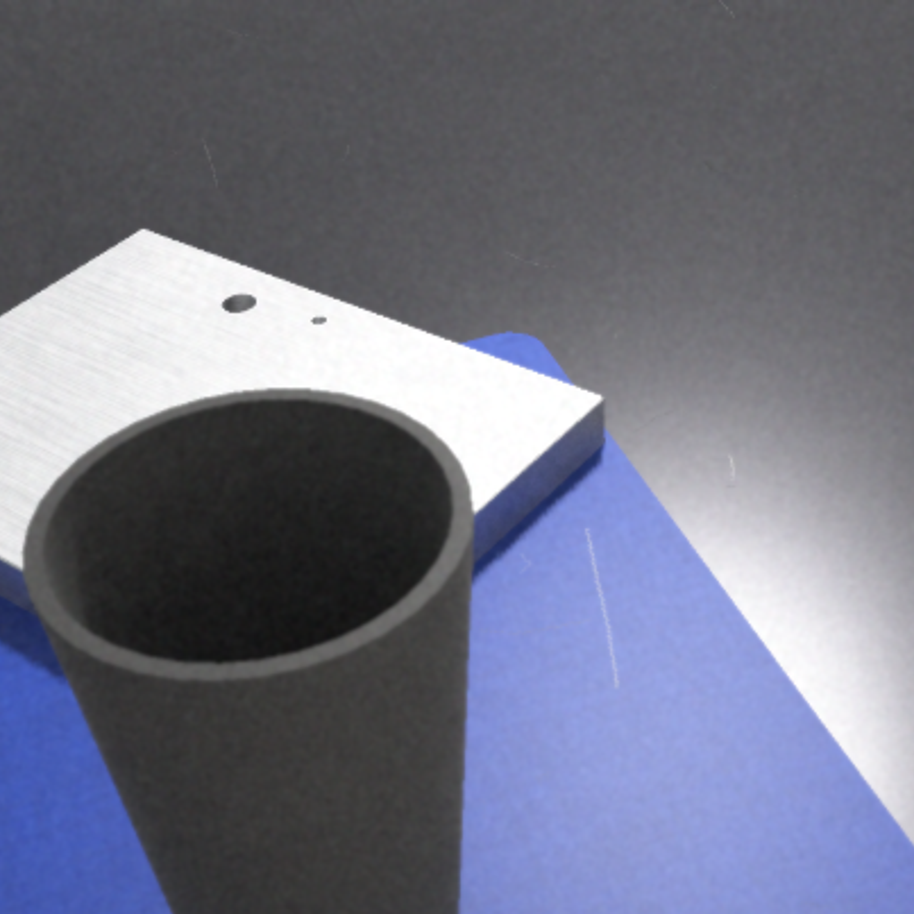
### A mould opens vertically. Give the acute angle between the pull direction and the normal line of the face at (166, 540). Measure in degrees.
85°.

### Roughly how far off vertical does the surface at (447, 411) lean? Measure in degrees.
90°.

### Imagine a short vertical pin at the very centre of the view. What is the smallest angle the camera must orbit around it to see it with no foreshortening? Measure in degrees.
37°.

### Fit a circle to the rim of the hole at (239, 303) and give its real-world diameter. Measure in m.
0.01 m.

